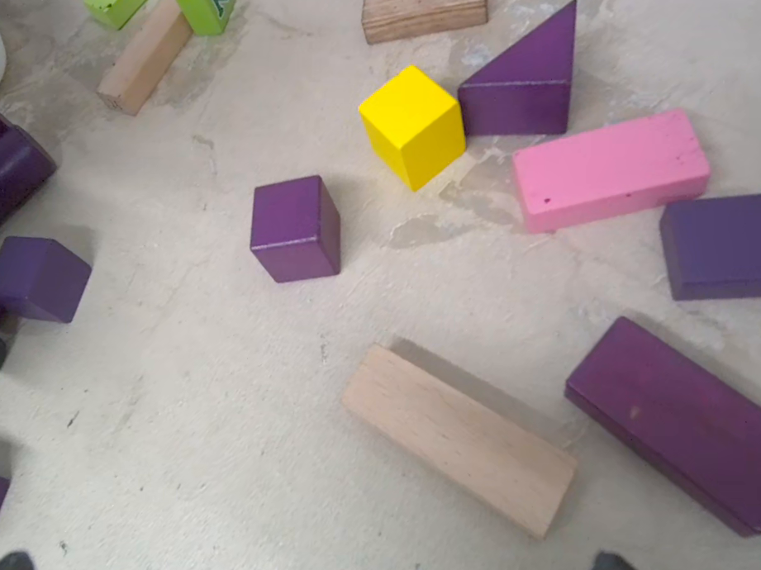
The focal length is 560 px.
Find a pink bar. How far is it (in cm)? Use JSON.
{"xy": [610, 169], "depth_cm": 20.3}
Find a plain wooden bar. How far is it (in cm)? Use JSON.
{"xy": [458, 440], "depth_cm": 18.1}
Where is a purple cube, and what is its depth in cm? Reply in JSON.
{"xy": [294, 230], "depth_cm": 21.9}
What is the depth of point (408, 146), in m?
0.222
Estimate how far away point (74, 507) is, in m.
0.232
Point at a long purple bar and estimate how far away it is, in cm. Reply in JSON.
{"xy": [690, 427], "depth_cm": 16.3}
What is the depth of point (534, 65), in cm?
21.6
